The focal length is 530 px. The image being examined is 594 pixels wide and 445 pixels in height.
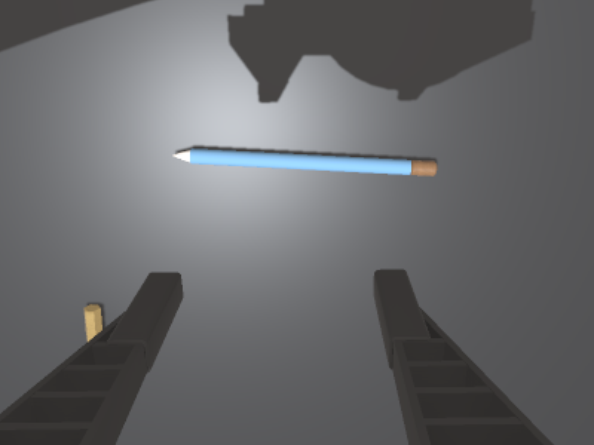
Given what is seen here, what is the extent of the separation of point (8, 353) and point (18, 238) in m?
0.08

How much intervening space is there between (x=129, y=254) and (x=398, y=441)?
206mm

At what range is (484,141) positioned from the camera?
26.6 centimetres

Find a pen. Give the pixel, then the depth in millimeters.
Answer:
[308,162], 264 millimeters

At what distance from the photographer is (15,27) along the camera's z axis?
0.25 metres

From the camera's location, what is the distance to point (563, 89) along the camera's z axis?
255 millimetres

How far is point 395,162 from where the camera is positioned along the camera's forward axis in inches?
10.40

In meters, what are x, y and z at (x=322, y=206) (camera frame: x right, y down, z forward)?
(0.014, -0.008, 0.281)

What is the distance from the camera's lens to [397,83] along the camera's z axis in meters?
0.26

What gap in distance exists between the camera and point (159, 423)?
33.8 centimetres

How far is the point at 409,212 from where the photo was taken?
0.28 m

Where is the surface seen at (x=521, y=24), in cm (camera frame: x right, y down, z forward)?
(10.5, -9.2, 24.4)

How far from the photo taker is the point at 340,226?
0.934 feet
